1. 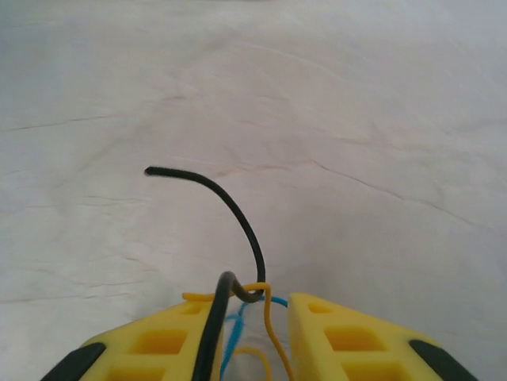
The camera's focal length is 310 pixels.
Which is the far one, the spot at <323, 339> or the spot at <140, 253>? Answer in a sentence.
Between the spot at <323, 339> and the spot at <140, 253>, the one lying at greater depth is the spot at <140, 253>.
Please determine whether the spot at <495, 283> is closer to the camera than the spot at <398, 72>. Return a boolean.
True
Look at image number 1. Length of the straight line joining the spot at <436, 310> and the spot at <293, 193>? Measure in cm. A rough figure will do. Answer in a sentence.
distance from the spot at <436, 310> to the spot at <293, 193> is roughly 8 cm
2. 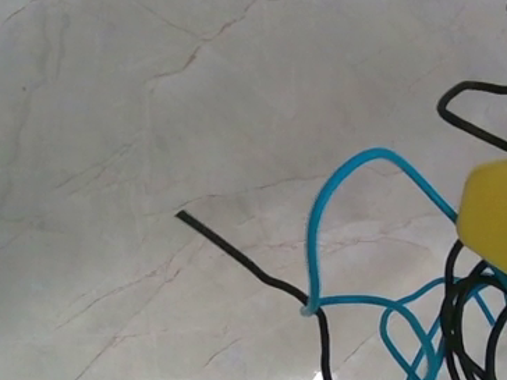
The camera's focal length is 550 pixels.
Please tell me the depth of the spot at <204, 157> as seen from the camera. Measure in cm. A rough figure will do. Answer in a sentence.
Along the camera's viewing axis, the spot at <204, 157> is 22 cm out.
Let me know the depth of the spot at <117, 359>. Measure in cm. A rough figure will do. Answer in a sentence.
The photo places the spot at <117, 359> at a depth of 19 cm.
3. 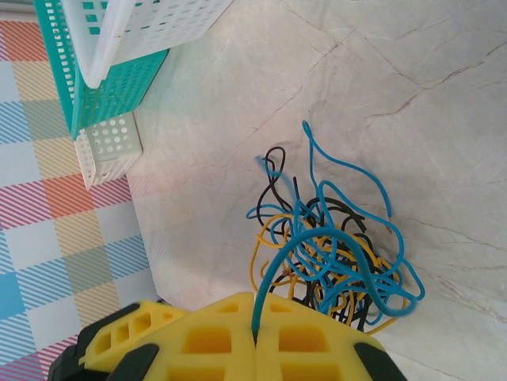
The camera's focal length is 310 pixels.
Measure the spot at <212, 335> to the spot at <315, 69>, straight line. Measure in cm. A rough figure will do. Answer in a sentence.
The distance of the spot at <212, 335> from the spot at <315, 69> is about 17 cm.
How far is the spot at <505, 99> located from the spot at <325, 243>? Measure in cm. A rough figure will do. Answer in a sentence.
The segment joining the spot at <505, 99> and the spot at <325, 243> has a length of 11 cm.
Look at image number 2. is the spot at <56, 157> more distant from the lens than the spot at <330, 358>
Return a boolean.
False
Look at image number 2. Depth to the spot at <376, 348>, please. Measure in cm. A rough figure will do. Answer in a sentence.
Measured from the camera, the spot at <376, 348> is 24 cm away.
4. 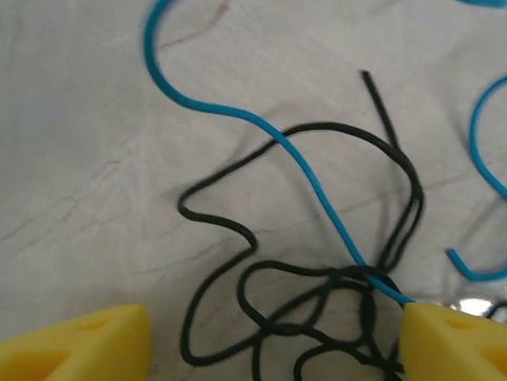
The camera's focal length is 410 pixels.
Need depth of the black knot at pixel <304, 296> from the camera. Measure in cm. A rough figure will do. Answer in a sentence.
The range from the camera to the black knot at pixel <304, 296> is 10 cm.
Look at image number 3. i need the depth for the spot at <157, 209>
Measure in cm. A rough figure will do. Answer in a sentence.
Relative to the camera, the spot at <157, 209> sits at a depth of 55 cm.
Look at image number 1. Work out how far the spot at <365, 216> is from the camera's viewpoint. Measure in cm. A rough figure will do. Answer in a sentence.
From where the picture was taken, the spot at <365, 216> is about 14 cm away.
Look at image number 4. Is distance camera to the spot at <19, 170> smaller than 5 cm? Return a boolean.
False
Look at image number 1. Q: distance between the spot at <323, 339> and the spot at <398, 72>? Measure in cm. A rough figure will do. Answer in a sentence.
In the real scene, the spot at <323, 339> and the spot at <398, 72> are separated by 15 cm, point to point.
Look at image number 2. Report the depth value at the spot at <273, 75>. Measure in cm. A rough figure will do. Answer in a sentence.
Along the camera's viewing axis, the spot at <273, 75> is 24 cm out.
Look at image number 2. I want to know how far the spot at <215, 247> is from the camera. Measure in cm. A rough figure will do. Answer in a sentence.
The spot at <215, 247> has a depth from the camera of 22 cm.
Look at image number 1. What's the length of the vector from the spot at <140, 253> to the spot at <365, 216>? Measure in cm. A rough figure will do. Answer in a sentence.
The direct distance between the spot at <140, 253> and the spot at <365, 216> works out to 11 cm.
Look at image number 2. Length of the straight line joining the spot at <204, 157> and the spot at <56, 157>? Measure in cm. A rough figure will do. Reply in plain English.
Straight-line distance, the spot at <204, 157> to the spot at <56, 157>: 6 cm.
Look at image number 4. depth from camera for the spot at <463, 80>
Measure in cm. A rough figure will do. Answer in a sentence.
The distance between the lens and the spot at <463, 80> is 11 cm.
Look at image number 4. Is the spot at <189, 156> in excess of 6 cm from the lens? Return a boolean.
True
